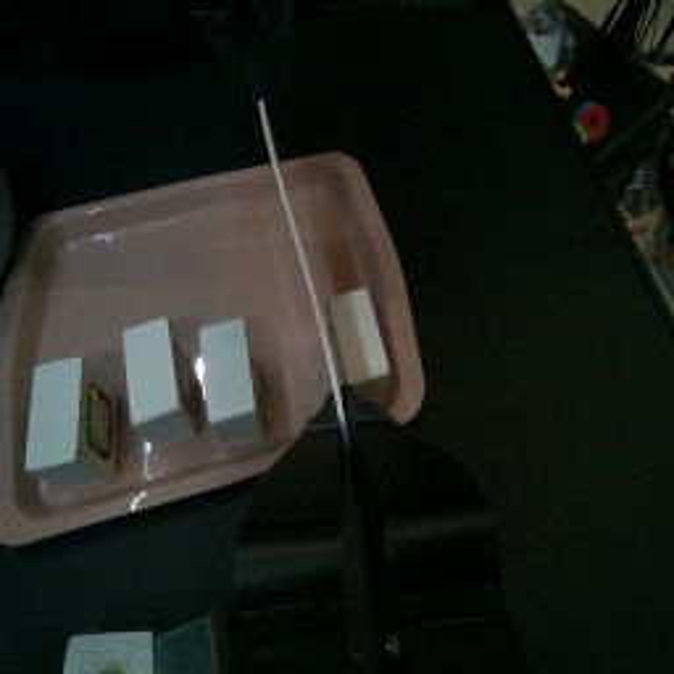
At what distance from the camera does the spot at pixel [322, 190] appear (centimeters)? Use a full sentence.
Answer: The spot at pixel [322, 190] has a depth from the camera of 27.7 centimeters.
